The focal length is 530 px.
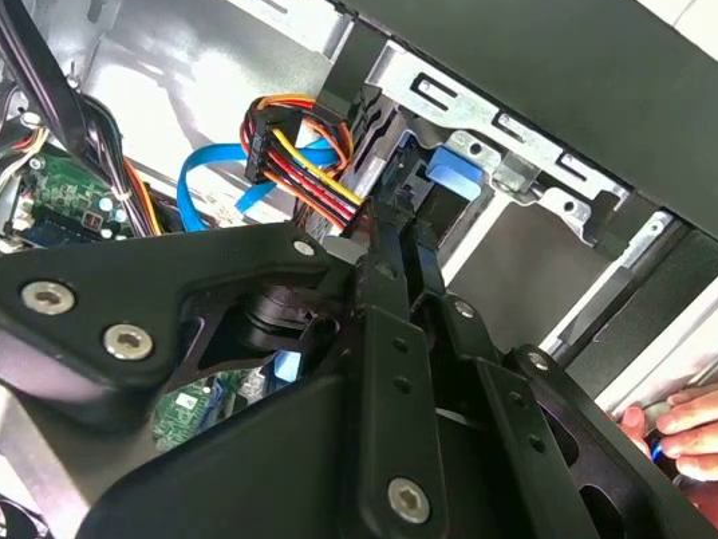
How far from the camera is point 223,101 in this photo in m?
0.303

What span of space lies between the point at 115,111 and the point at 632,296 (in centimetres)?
28.3

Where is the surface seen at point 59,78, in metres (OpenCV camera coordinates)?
(-0.102, -0.065, 0.179)

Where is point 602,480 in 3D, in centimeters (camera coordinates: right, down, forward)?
(4.7, 4.1, 10.2)

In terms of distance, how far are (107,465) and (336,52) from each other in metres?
0.108

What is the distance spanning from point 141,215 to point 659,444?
15.38 inches

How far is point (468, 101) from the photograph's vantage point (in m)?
0.139

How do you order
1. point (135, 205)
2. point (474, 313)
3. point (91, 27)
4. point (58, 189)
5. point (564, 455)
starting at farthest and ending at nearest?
point (58, 189)
point (135, 205)
point (91, 27)
point (474, 313)
point (564, 455)

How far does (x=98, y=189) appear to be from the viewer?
30.7cm

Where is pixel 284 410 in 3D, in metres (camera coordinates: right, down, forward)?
(-0.011, 0.021, 0.078)

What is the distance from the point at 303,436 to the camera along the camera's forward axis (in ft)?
0.248

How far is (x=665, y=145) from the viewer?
142 millimetres

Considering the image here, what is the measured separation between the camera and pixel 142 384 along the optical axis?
2.69 inches

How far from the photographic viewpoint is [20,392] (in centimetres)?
6.8

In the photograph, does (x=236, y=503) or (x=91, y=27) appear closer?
(x=236, y=503)

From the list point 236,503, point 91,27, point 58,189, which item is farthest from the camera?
point 58,189

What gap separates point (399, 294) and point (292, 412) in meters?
0.047

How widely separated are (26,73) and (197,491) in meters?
0.170

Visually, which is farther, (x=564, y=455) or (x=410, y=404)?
(x=564, y=455)

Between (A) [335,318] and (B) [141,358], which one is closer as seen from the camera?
(B) [141,358]

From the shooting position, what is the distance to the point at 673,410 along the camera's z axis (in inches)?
15.55

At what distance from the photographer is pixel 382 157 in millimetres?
171

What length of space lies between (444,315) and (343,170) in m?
0.116
